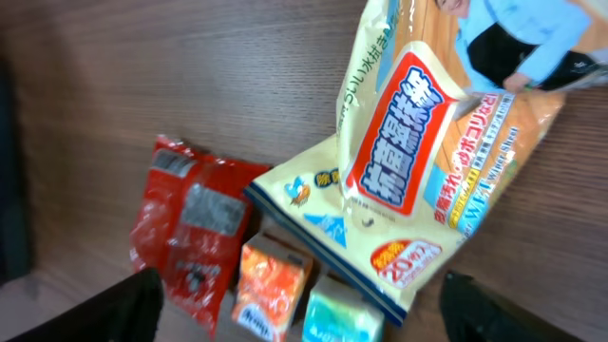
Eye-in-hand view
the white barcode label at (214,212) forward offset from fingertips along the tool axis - 5.1 in.
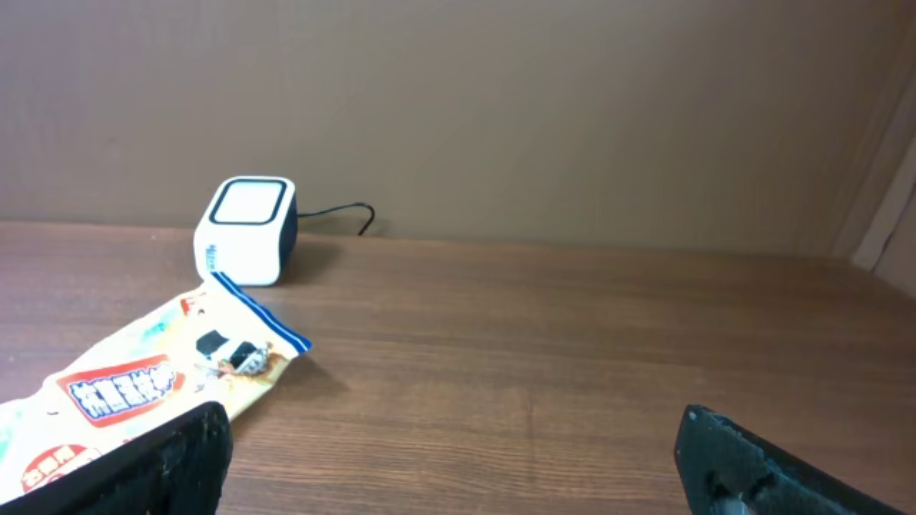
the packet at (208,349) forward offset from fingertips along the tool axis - 8.1 in.
